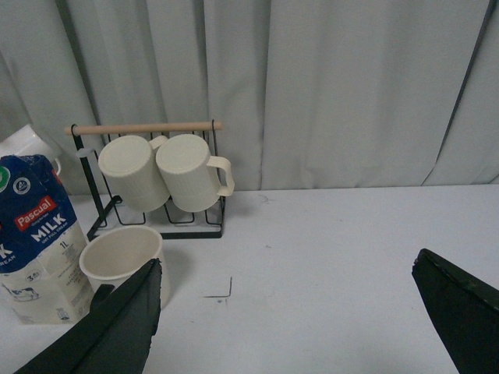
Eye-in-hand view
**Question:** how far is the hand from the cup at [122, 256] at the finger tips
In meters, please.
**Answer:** Approximately 0.368 m.

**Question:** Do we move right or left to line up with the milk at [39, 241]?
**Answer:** Left.

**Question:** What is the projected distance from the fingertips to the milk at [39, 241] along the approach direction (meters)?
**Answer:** Approximately 0.168 m.

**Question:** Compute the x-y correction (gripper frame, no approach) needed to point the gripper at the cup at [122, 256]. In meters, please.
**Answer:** Left: 0.180 m / down: 0.215 m.

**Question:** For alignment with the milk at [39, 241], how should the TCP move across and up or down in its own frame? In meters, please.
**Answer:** Left: 0.222 m / down: 0.132 m.

